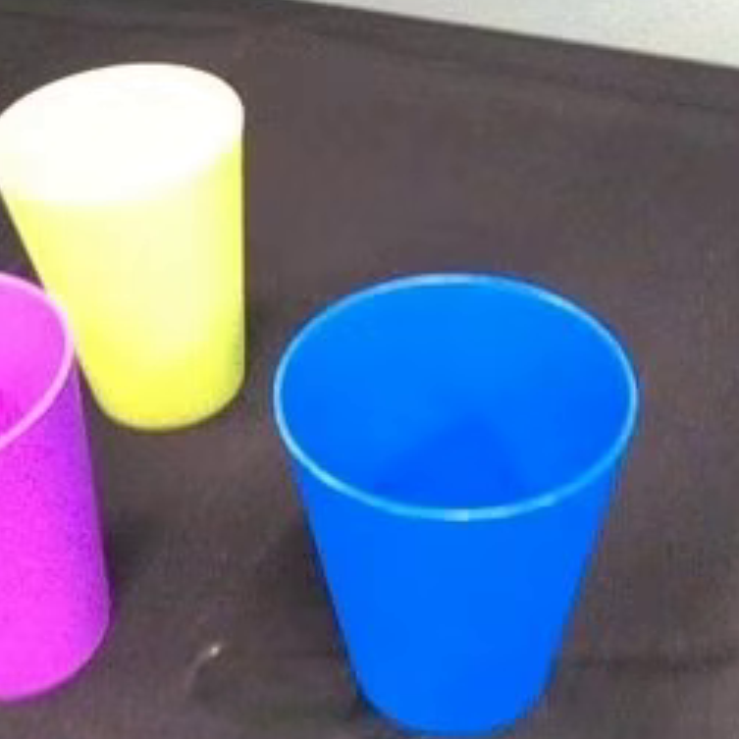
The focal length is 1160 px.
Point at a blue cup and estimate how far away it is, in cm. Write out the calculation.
Position in the image: (451, 407)
Opposite edges: (419, 279), (544, 687)
Span in pixels = sqrt((544 - 419)**2 + (687 - 279)**2) = 427 px
Real span ~ 8.8 cm
Distance from the camera = focal length * real span / span in pixels = 1160 * 8.8 / 427 = 23.9 cm
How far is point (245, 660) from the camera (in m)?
0.27
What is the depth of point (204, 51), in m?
0.48
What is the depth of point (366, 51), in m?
0.47
